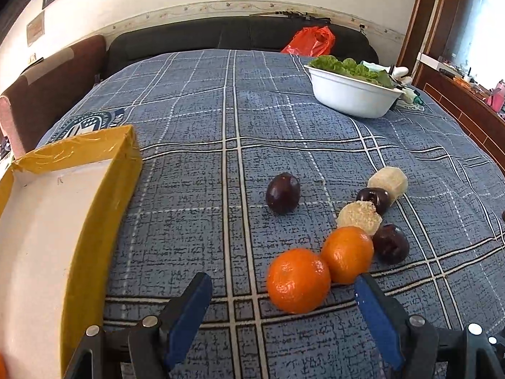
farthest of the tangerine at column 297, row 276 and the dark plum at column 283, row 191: the dark plum
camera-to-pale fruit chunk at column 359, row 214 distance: 154mm
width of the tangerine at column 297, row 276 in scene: 34mm
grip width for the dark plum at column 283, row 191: 24mm
